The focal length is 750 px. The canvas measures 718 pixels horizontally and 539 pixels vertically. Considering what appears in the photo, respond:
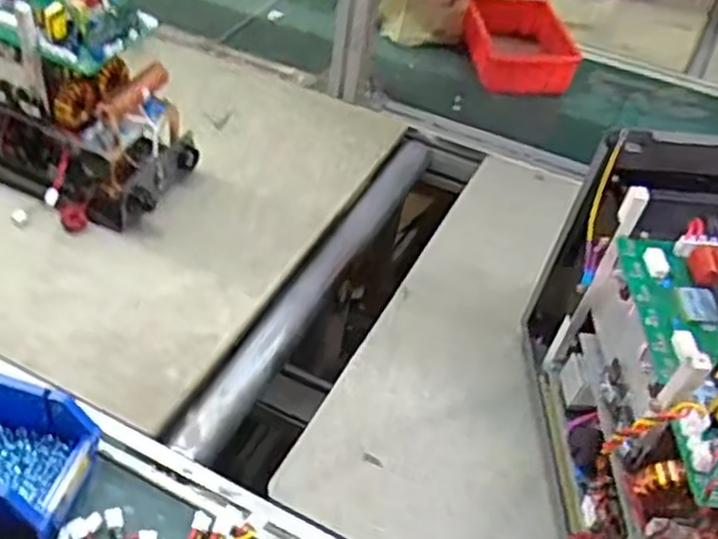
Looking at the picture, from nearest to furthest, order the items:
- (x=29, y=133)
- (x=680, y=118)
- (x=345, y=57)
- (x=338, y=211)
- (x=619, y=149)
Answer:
(x=619, y=149) < (x=29, y=133) < (x=338, y=211) < (x=345, y=57) < (x=680, y=118)

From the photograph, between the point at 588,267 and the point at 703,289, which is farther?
the point at 588,267

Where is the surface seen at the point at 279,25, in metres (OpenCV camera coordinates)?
(-0.130, -0.380, 1.225)

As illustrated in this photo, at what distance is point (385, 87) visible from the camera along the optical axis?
1.103 metres

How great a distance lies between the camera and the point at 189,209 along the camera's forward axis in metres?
0.861

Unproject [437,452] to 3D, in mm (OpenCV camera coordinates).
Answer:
(69, 165, 676)

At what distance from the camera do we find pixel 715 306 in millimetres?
567

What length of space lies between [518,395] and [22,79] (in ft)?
1.925

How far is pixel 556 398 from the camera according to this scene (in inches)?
27.88

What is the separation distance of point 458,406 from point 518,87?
58.1 centimetres

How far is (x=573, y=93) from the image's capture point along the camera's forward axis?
3.782ft

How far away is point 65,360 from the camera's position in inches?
27.06

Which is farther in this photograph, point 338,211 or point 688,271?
point 338,211

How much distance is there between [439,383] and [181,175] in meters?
0.388

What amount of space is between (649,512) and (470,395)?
21.6 cm

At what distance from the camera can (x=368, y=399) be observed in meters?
0.714

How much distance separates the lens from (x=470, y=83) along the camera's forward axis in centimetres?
115.1

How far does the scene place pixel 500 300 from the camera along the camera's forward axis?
2.733 ft

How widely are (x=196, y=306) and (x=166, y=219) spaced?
131 millimetres

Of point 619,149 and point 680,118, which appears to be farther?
point 680,118

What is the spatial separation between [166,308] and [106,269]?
92 mm

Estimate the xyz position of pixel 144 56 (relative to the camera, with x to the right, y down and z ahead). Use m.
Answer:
(-0.300, -0.294, 1.056)

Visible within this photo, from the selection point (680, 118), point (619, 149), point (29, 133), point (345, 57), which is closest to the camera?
point (619, 149)
